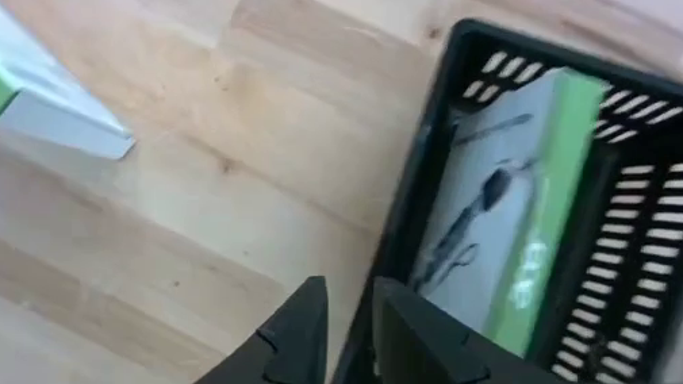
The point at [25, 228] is 0 millimetres above the table.
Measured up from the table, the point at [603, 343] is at 30 millimetres.
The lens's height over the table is 218 millimetres.
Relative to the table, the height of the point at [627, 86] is 49 millimetres.
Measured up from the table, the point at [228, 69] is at 0 millimetres.
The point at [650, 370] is 52 millimetres above the table.
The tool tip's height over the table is 109 millimetres.
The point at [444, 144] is 17 millimetres above the table.
